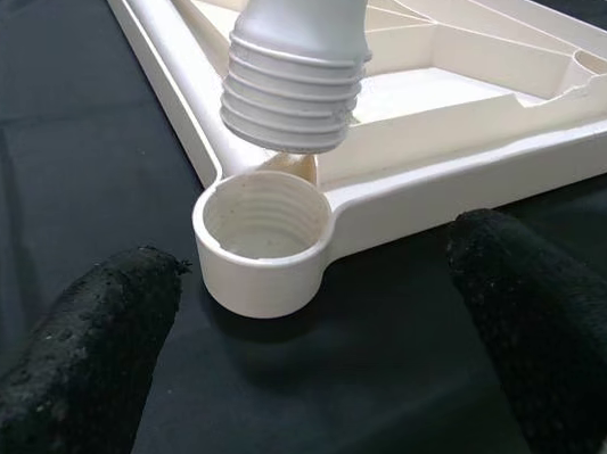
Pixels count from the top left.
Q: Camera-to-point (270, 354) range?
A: 0.181 meters
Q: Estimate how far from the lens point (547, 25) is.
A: 0.383 meters
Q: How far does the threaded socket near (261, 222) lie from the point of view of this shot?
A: 0.204 meters
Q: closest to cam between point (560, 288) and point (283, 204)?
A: point (560, 288)
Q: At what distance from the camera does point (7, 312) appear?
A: 0.180 meters
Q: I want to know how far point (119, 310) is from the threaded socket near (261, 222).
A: 0.134 meters
